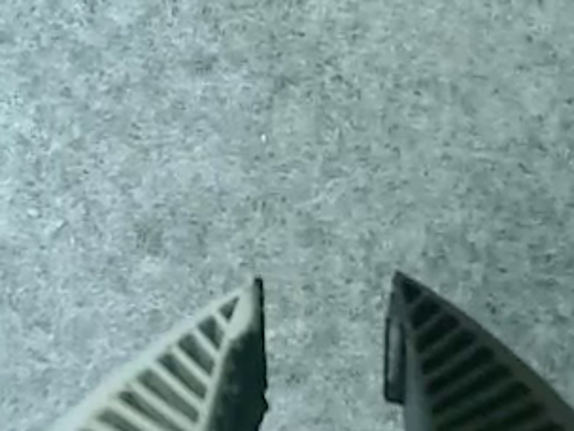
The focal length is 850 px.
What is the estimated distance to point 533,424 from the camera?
0.099 metres

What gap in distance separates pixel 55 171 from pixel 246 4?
69 millimetres

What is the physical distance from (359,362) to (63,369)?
77 mm

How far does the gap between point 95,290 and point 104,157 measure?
1.41 inches

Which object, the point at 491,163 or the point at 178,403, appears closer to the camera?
the point at 178,403

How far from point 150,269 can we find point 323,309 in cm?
4.7

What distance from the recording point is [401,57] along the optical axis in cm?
23.9

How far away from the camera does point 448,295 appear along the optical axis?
22.8 cm

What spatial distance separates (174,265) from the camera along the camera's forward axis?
23.0 cm

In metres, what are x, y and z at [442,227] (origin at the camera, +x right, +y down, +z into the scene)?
(0.043, 0.003, 0.230)

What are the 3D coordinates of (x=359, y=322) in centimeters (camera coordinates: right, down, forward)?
(2.0, 2.9, 22.8)

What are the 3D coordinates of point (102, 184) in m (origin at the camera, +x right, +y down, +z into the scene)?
(-0.049, -0.008, 0.234)

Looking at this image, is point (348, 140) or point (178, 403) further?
point (348, 140)

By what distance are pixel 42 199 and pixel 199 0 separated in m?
0.069

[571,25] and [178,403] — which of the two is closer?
[178,403]

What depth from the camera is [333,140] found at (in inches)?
9.25

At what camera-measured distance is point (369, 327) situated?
0.227m

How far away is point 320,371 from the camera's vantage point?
22.6 cm

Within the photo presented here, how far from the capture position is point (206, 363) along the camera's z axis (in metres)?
0.115

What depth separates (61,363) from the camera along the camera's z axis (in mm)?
227

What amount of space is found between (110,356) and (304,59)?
96mm
